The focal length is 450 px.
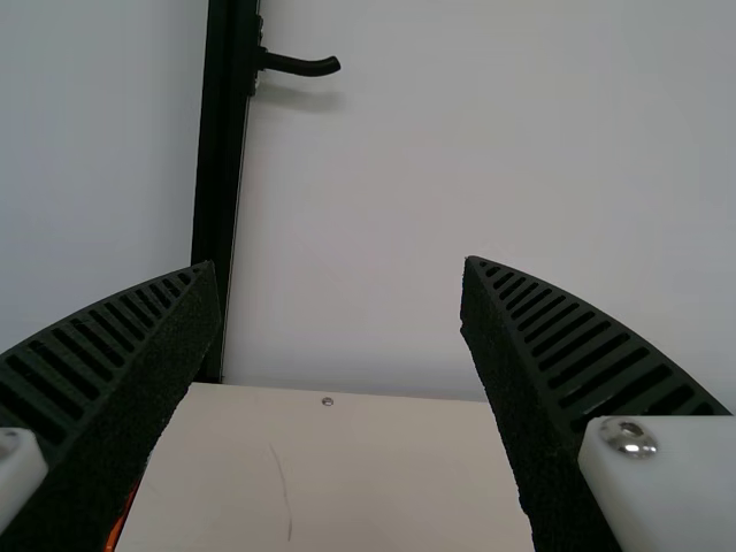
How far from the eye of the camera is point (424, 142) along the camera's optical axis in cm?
55.0

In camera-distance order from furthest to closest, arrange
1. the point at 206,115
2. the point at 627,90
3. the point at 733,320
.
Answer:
the point at 733,320 → the point at 627,90 → the point at 206,115

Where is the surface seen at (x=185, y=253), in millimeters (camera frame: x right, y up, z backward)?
(-221, 18, -542)

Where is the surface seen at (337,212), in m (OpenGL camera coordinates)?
(-0.038, 0.070, -0.557)

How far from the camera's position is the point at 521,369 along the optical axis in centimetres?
9.1

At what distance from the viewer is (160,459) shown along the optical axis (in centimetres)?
41.2

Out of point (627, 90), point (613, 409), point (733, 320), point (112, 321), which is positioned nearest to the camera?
point (613, 409)

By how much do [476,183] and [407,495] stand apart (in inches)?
14.57

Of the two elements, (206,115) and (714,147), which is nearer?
(206,115)

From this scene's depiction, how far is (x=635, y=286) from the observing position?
2.093 ft

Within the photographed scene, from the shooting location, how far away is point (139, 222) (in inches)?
20.69

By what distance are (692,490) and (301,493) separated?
0.41 metres

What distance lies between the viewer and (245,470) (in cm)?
42.0

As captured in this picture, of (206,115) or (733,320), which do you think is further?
(733,320)

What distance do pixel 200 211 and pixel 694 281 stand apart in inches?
26.92

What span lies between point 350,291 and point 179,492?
0.966 ft

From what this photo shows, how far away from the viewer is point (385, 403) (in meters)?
0.56

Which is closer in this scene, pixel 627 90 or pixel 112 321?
pixel 112 321

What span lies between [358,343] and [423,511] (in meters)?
0.23

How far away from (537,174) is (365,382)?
36.1cm

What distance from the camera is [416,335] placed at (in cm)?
61.4

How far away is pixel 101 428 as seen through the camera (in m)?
0.08

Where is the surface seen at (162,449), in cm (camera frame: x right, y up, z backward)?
(-19.5, -17.2, -42.3)
